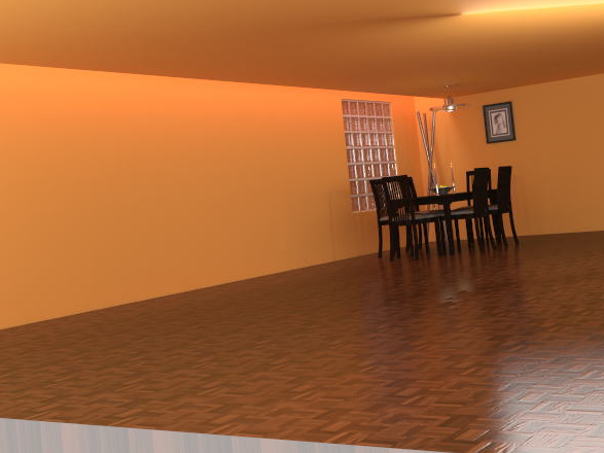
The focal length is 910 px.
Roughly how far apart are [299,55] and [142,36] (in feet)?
5.07

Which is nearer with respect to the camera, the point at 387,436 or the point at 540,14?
the point at 387,436

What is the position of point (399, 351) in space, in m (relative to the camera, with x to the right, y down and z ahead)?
(0.40, 0.51, 3.75)

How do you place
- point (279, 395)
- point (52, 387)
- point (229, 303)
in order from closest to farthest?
point (279, 395)
point (52, 387)
point (229, 303)

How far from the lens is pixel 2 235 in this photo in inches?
247

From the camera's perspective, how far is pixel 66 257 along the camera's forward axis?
6.71m

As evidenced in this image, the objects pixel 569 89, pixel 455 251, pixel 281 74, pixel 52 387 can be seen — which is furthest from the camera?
pixel 569 89

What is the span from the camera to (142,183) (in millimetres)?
7362

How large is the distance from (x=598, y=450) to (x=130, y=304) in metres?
5.33

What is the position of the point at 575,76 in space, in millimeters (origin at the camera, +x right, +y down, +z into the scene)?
(3014, -1645, 9857)

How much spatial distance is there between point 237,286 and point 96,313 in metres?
1.38

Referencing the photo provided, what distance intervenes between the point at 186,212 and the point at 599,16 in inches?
145

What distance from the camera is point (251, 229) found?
333 inches

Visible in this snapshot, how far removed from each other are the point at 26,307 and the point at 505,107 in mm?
6199

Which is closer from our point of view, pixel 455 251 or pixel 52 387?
pixel 52 387

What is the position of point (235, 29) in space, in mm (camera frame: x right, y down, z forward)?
(-401, -1181, 5420)

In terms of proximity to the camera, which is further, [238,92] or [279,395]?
[238,92]

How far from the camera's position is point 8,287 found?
630 cm

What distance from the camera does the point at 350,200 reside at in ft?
32.3

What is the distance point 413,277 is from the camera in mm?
6849

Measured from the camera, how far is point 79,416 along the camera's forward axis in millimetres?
3169

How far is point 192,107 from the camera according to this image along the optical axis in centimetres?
789

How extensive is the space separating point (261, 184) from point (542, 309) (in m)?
4.47
